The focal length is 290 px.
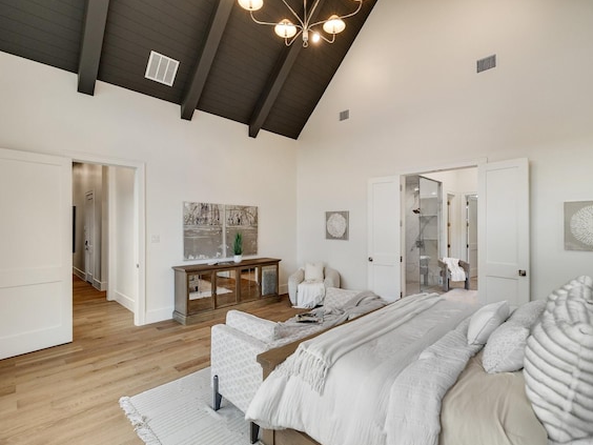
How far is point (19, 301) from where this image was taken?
10.9 ft

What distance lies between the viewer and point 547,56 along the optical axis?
3.44 m

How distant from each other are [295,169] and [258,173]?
3.44 feet

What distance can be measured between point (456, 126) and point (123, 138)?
4.75m

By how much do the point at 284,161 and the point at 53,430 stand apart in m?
5.18

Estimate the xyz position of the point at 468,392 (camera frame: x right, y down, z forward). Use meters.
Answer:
(0.76, 0.75, 1.28)

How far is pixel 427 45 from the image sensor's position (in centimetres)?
448

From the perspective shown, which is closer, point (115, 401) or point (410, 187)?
point (115, 401)

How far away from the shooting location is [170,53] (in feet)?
13.4

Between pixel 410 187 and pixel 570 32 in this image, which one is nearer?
pixel 570 32

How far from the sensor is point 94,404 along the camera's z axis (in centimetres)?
243

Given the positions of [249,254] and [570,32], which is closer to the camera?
[570,32]

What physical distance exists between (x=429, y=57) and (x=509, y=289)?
3.54 meters

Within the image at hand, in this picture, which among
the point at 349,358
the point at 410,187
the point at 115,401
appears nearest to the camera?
the point at 349,358

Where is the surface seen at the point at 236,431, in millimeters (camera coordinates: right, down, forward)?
(-430, 1493, 2102)

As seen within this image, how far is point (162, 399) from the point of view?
2.48 m

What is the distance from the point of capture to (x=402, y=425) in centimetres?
124

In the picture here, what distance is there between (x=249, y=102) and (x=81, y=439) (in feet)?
16.1

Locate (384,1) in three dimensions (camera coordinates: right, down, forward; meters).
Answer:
(1.51, -3.78, 4.98)

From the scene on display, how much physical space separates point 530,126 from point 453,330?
312cm

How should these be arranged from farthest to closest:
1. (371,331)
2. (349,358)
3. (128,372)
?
1. (128,372)
2. (371,331)
3. (349,358)

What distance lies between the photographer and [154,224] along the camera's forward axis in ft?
14.5

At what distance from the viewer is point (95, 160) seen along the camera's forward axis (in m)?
3.91
